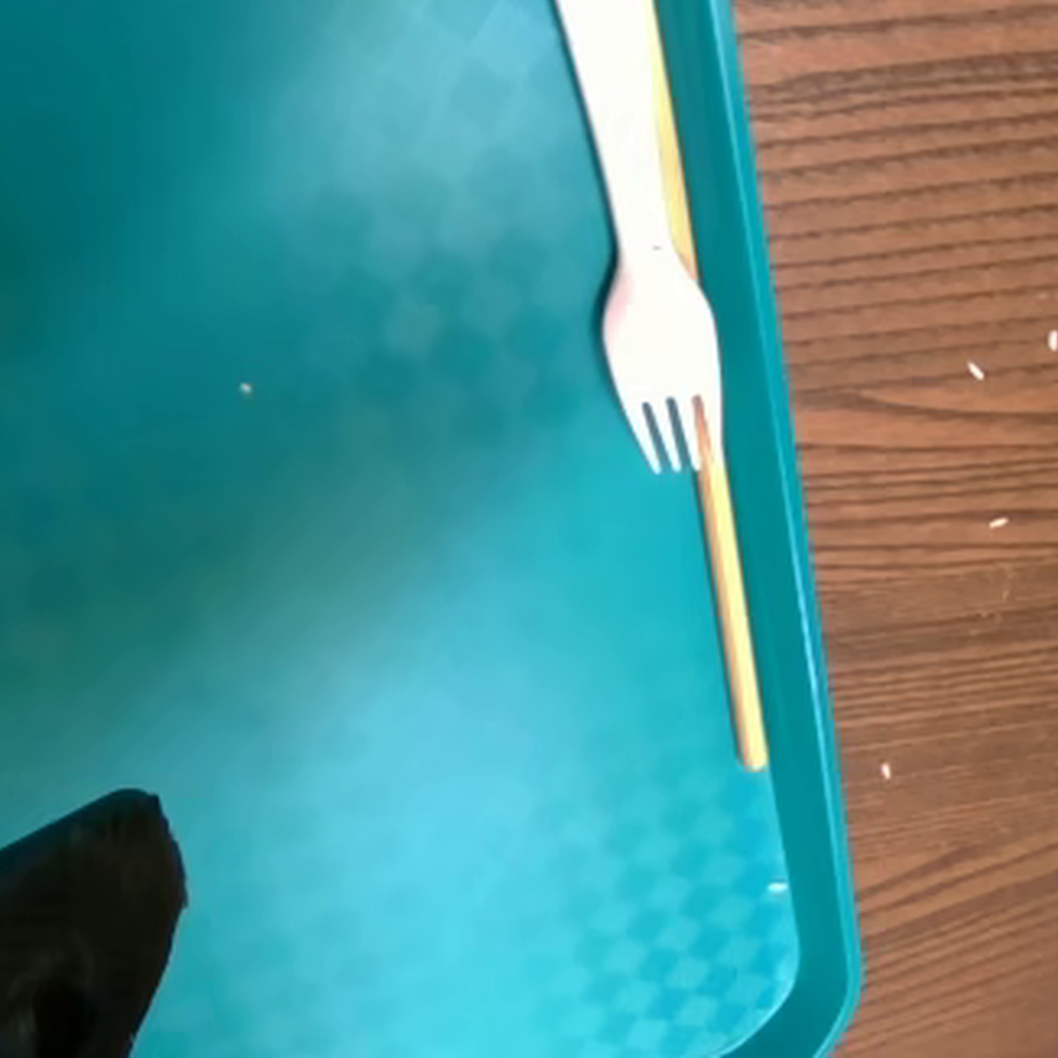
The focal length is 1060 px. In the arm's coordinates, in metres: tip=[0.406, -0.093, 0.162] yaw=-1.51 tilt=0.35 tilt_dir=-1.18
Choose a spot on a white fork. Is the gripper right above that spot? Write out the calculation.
White fork: pixel (660, 348)
Where the gripper would land: (442, 393)
Error right in the image ~ 0.048 m
Error up in the image ~ 0.010 m
Image right, in the arm's axes = (cos(yaw), sin(yaw)) = (cos(-1.51), sin(-1.51)) = (0.061, -0.998)
Image up, in the arm's axes = (-sin(yaw), cos(yaw)) = (0.998, 0.061)
Move = error right * image right + error up * image up = 0.048 * (0.061, -0.998) + 0.010 * (0.998, 0.061) = (0.013, -0.047) m
Goal = tip + move = (0.406, -0.093) + (0.013, -0.047) = (0.419, -0.140) m
Distance to move = sqrt(0.013**2 + (-0.047)**2) = 0.049 m
Lined up (within 0.02 m)? 0.049 >= 0.02, so no
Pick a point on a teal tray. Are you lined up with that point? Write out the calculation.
Teal tray: pixel (154, 501)
Where the gripper would land: (442, 393)
Error right in the image ~ -0.063 m
Error up in the image ~ -0.019 m
Image right, in the arm's axes = (cos(yaw), sin(yaw)) = (cos(-1.51), sin(-1.51)) = (0.061, -0.998)
Image up, in the arm's axes = (-sin(yaw), cos(yaw)) = (0.998, 0.061)
Move = error right * image right + error up * image up = -0.063 * (0.061, -0.998) + (-0.019) * (0.998, 0.061) = (-0.023, 0.062) m
Goal = tip + move = (0.406, -0.093) + (-0.023, 0.062) = (0.383, -0.031) m
Distance to move = sqrt((-0.023)**2 + 0.062**2) = 0.066 m
Lined up (within 0.02 m)? 0.066 >= 0.02, so no
